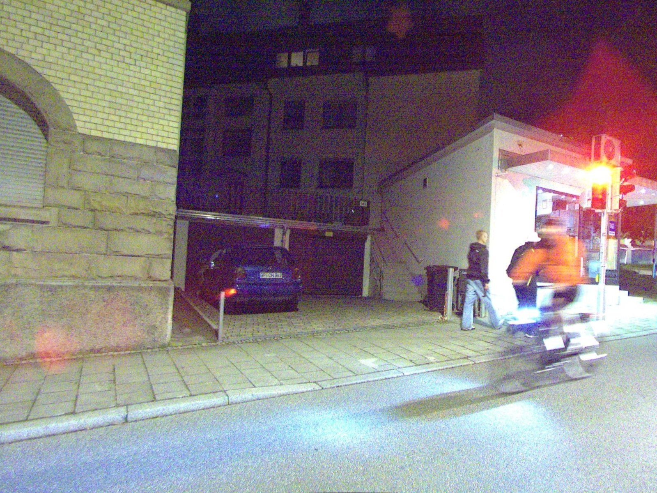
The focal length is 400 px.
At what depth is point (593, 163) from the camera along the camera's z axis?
8468 millimetres

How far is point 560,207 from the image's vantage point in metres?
10.5

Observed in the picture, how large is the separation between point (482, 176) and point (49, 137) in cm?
791

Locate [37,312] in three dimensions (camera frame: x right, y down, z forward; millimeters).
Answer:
(-3476, 764, 5085)

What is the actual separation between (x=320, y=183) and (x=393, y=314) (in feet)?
37.6

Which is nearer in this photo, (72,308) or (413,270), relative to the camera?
(72,308)

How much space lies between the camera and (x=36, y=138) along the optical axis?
532 centimetres

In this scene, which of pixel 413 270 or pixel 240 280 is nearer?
pixel 240 280

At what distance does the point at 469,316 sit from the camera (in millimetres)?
7351

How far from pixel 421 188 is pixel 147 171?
28.6ft

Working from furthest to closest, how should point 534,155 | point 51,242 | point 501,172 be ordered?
1. point 501,172
2. point 534,155
3. point 51,242

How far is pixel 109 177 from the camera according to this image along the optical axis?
5496 mm

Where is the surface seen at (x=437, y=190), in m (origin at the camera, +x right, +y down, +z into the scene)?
(3.12, -1.53, 11.31)

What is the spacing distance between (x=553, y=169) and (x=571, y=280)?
15.9 feet

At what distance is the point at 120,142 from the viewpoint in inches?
218

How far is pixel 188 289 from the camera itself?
11.9 metres

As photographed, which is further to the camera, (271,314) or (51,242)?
(271,314)

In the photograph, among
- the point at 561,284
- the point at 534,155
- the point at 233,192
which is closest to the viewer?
the point at 561,284

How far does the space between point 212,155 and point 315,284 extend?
10.1m

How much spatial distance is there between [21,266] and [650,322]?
11.0 metres

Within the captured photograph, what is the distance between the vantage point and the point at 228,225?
12547 millimetres

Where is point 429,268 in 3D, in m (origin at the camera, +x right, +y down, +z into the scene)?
(2.48, 0.52, 9.72)

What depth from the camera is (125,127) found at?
5.57 m
